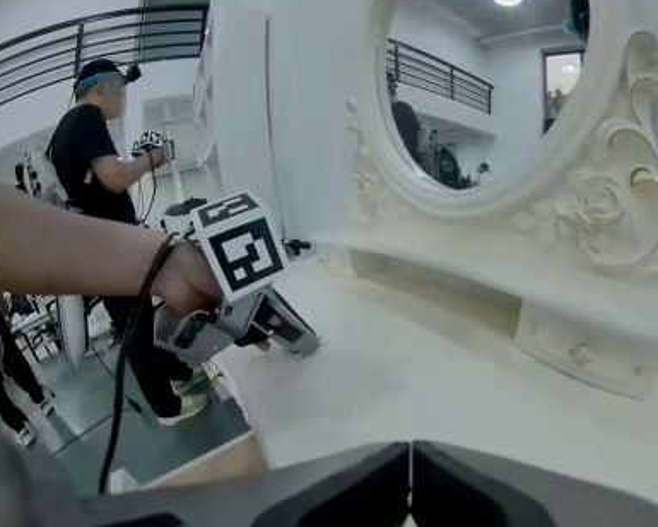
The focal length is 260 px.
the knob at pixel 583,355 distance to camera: 0.163 meters
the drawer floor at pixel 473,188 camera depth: Not in view
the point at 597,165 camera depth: 0.203 meters
